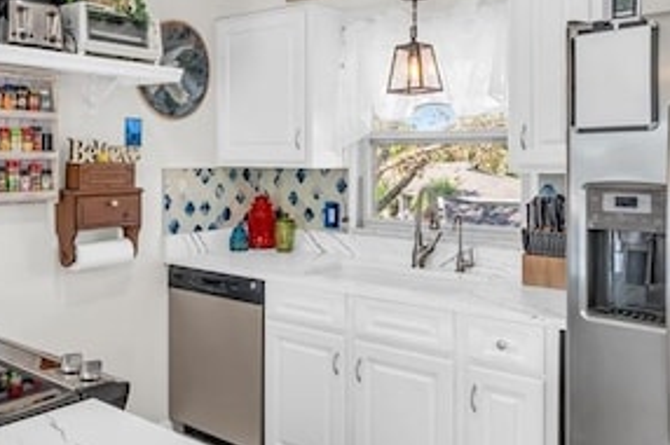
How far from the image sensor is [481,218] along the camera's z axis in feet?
10.4

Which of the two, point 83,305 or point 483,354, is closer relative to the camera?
point 483,354

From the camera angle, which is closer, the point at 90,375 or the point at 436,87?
the point at 90,375

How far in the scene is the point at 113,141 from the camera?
10.1 ft

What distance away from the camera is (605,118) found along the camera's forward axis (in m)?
1.98

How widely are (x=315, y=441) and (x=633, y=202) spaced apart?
1.59m

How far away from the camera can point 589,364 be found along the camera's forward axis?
205 centimetres

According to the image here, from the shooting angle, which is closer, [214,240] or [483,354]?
[483,354]

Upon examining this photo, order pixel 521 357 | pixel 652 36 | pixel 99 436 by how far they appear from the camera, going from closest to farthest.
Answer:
pixel 99 436 → pixel 652 36 → pixel 521 357

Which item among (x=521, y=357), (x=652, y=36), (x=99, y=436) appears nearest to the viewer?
(x=99, y=436)

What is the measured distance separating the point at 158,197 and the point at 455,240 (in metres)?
1.38

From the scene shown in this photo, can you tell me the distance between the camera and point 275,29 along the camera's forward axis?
3.29 meters

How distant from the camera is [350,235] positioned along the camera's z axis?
346 centimetres

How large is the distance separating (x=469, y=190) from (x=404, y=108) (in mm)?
477

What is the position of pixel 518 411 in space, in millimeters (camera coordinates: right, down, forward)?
(569, 586, 2381)

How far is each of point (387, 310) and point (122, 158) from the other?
53.5 inches

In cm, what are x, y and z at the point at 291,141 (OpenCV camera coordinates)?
(-21, -38, 325)

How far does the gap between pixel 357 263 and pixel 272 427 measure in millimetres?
840

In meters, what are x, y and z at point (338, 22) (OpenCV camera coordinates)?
(0.01, -0.95, 3.30)

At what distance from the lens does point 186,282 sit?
332 centimetres

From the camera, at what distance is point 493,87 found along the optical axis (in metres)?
3.04

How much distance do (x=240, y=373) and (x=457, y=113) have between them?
149cm

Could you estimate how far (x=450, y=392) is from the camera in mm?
2533
